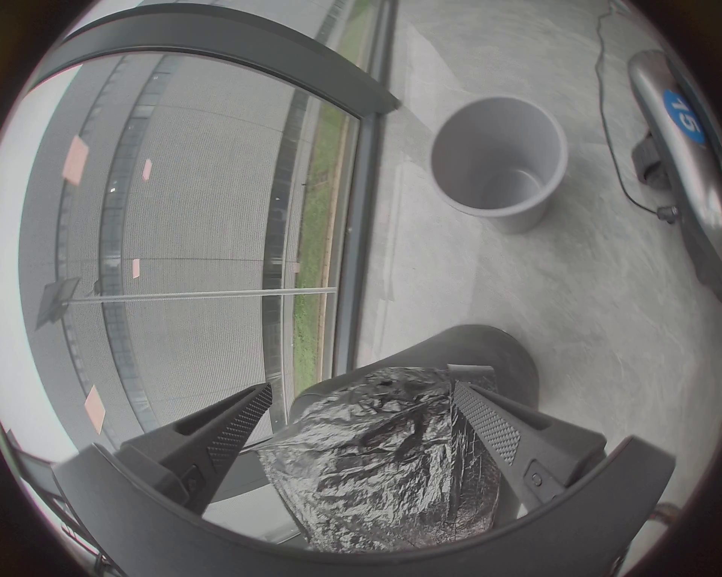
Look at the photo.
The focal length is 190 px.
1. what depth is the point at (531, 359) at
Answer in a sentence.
Seen from the camera, the point at (531, 359) lies at a depth of 31.9 cm.
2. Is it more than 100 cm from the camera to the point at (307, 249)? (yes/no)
no
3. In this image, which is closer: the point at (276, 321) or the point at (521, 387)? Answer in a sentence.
Comparing the point at (276, 321) with the point at (521, 387), the nearer to the camera is the point at (521, 387).
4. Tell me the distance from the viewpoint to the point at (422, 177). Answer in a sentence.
In this image, the depth of the point at (422, 177) is roughly 55.7 cm.
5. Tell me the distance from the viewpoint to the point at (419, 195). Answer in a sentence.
The camera sees the point at (419, 195) at a depth of 57.2 cm.
